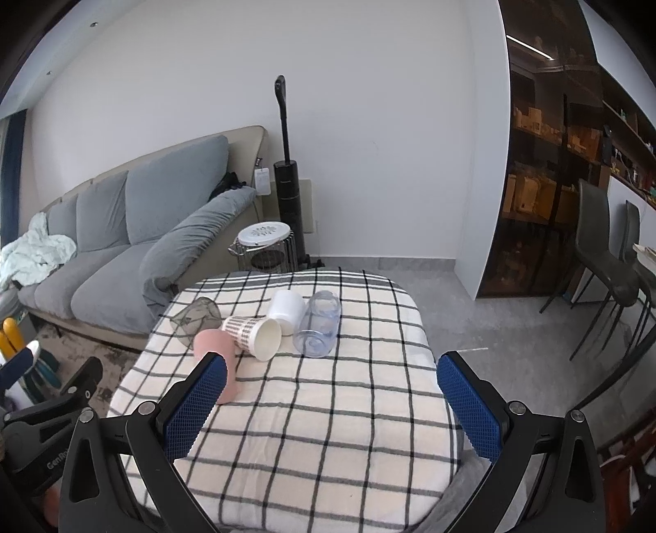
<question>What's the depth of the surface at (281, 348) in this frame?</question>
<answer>approximately 442 mm</answer>
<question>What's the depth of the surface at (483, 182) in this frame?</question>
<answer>approximately 1093 mm</answer>
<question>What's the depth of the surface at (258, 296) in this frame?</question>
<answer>approximately 575 mm</answer>
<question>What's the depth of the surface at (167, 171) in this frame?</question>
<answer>approximately 1029 mm</answer>
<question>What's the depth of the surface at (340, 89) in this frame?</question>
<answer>approximately 1027 mm</answer>
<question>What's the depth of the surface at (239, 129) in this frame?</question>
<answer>approximately 1112 mm</answer>
